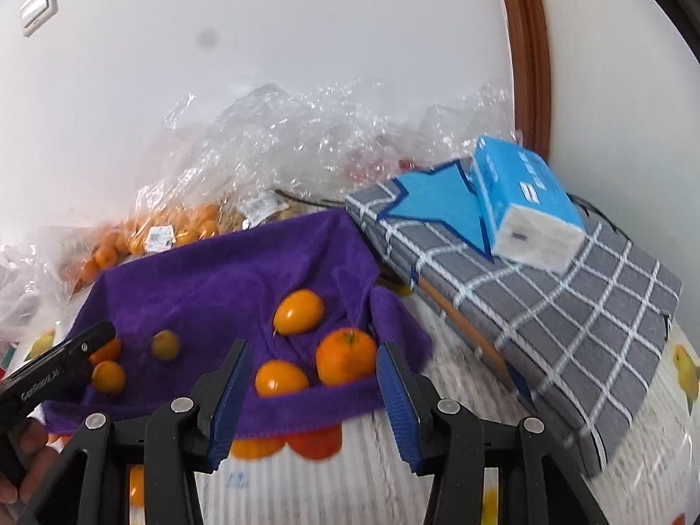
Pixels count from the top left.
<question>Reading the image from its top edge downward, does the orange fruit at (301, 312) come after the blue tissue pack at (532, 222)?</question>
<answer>yes</answer>
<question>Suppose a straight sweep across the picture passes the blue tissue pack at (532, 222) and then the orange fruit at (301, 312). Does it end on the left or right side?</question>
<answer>left</answer>
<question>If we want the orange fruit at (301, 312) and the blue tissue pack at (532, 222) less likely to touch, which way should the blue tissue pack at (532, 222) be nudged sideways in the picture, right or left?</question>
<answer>right</answer>
